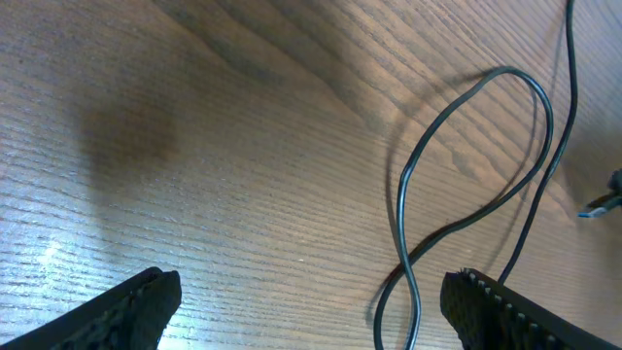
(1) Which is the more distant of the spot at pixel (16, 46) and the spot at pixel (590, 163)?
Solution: I think the spot at pixel (590, 163).
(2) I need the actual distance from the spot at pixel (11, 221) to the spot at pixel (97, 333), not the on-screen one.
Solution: Approximately 8.8 cm.
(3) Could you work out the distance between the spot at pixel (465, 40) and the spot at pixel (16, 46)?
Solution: 24.3 cm
